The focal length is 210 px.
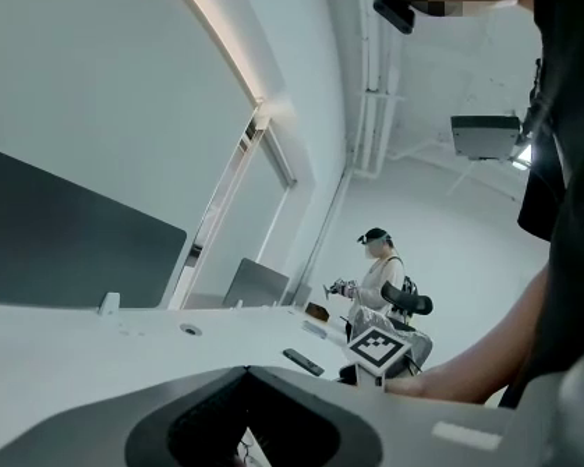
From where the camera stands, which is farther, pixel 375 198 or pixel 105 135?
pixel 375 198

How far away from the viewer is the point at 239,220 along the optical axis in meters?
1.196

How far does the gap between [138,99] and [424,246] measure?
296.5cm

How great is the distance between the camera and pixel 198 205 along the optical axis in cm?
80.7

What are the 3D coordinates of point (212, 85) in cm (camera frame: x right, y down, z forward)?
(-26.9, -56.7, 68.4)

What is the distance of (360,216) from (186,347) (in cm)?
269.6

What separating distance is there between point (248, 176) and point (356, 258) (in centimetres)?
190.3

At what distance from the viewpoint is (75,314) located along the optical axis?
0.848ft

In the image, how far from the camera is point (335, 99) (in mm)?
1732

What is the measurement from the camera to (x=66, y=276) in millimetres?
241

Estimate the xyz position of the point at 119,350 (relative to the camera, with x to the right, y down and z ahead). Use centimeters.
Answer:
(-29.7, 20.1, 25.1)

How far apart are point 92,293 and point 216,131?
732 mm

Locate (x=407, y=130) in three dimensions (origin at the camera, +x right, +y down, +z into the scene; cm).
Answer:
(144.9, -128.5, 245.1)

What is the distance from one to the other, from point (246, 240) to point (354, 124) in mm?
1996

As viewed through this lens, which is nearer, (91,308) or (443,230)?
(91,308)

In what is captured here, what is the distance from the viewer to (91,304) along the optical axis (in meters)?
0.296

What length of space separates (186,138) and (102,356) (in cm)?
69.3

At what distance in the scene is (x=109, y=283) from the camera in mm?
332

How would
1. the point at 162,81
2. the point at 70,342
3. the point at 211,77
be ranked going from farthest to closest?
the point at 211,77, the point at 162,81, the point at 70,342

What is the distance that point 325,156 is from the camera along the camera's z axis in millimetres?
1841

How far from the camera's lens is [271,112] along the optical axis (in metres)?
1.080

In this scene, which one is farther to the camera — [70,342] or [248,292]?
[248,292]

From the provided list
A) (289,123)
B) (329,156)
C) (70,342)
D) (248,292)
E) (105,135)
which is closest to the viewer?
(70,342)
